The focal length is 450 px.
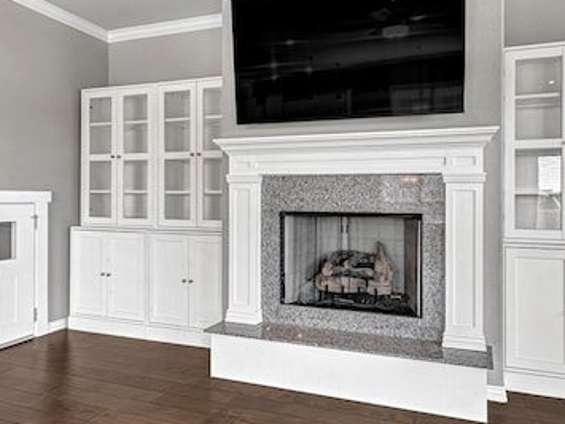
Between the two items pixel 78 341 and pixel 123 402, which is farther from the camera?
pixel 78 341

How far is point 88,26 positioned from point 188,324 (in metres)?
2.92

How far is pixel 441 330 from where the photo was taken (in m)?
2.66

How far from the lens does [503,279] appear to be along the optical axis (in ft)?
8.86

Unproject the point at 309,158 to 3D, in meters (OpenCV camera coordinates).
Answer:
(0.19, -0.35, 2.94)

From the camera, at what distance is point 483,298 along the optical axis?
2.52 m

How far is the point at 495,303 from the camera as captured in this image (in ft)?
8.41

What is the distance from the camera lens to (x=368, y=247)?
304 centimetres

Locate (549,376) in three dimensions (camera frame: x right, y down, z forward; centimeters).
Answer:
(165, 101, 264)

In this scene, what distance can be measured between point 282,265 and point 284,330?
1.40 ft

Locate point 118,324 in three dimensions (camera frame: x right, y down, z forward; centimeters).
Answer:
(-138, 95, 412)

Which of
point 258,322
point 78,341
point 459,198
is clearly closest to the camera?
point 459,198

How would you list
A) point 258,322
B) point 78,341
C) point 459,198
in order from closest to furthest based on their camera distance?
point 459,198
point 258,322
point 78,341

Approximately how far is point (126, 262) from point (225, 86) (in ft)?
5.93

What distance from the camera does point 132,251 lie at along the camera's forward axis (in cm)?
405

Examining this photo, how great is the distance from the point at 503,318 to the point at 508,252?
1.33 ft

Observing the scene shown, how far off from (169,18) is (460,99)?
287 cm

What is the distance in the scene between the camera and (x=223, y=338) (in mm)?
3057

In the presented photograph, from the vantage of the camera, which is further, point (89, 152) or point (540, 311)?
point (89, 152)

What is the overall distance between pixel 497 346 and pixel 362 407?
0.87m

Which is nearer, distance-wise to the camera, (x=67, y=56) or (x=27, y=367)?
(x=27, y=367)

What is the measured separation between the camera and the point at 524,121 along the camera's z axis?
2837 millimetres

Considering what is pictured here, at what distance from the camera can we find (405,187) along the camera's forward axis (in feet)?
8.93
